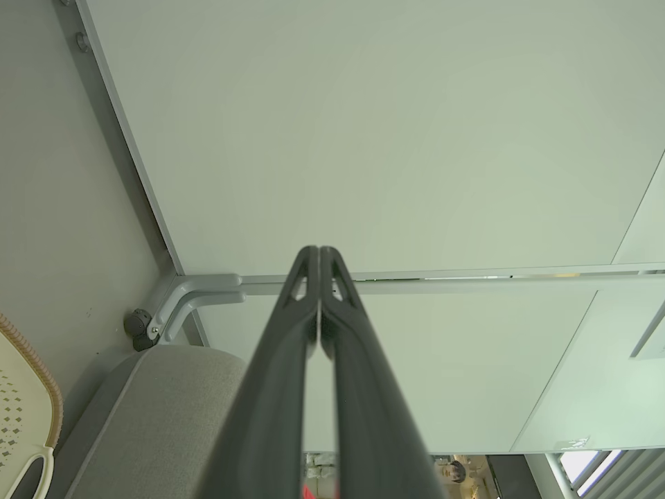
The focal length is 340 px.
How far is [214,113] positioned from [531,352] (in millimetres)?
1147

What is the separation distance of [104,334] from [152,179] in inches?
14.03

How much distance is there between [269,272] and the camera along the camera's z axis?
910mm

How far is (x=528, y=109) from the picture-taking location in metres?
0.67

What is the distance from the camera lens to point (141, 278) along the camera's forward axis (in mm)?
840

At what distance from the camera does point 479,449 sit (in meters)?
1.45

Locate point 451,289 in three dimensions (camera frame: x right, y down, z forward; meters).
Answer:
(0.325, 0.107, 0.950)

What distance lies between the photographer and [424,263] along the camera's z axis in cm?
89.8

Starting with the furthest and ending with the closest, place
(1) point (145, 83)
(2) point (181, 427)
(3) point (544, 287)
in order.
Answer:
(3) point (544, 287) > (1) point (145, 83) > (2) point (181, 427)

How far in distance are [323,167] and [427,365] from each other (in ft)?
2.53

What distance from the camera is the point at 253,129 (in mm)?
682

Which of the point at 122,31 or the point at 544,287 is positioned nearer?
the point at 122,31

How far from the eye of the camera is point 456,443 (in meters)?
1.46

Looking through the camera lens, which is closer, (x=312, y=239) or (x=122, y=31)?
(x=122, y=31)

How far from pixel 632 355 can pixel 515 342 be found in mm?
405

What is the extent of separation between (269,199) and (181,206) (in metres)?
0.22

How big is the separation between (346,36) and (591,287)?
0.91 metres

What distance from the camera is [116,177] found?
0.74 metres

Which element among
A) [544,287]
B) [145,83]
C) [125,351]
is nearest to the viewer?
[145,83]

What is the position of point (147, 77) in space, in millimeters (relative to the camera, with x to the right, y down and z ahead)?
(-359, -334, 616)

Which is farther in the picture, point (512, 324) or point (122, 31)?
point (512, 324)

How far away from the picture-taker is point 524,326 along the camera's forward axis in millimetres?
1042

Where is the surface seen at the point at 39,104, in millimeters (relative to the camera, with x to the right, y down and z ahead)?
(-511, -253, 533)
